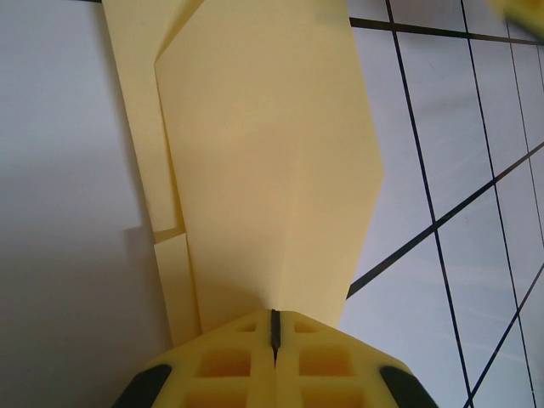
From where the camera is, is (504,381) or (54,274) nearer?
(54,274)

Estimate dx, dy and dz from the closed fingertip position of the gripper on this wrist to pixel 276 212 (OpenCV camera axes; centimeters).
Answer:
(0.1, -3.2, 1.0)

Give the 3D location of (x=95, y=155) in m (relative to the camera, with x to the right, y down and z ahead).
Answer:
(-0.038, -0.011, 0.073)

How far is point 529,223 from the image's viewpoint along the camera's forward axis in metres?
0.283

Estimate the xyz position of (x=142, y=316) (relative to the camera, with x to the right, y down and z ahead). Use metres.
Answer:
(-0.030, 0.026, 0.077)

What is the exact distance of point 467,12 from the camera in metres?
0.225

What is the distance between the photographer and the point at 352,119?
0.133m

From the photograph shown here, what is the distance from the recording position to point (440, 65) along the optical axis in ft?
0.627

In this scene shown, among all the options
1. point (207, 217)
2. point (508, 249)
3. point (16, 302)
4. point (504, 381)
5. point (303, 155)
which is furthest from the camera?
point (508, 249)

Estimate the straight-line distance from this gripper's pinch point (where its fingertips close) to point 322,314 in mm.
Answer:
26

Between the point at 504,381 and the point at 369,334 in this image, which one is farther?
the point at 504,381

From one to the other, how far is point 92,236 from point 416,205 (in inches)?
5.57

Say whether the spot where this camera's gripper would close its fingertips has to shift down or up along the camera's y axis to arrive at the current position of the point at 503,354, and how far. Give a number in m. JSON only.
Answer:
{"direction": "down", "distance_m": 0.065}

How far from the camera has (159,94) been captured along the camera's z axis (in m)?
0.083

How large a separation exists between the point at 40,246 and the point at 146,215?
0.022 m

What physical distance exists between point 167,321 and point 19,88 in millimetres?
59

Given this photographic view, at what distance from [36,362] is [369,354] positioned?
0.214 ft

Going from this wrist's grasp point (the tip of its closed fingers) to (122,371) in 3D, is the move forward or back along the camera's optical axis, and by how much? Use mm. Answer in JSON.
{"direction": "back", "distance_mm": 20}

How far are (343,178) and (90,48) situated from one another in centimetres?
8.9

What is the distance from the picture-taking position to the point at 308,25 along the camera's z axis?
0.391 feet

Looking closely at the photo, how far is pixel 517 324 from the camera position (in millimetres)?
244

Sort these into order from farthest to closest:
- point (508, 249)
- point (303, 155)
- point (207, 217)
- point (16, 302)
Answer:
point (508, 249)
point (303, 155)
point (207, 217)
point (16, 302)

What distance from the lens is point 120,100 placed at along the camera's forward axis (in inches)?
3.04

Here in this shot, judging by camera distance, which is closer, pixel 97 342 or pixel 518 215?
pixel 97 342

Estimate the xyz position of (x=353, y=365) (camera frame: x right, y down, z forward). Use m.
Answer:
(0.016, 0.031, 0.065)

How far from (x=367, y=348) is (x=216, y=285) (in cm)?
4.1

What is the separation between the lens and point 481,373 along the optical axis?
0.197m
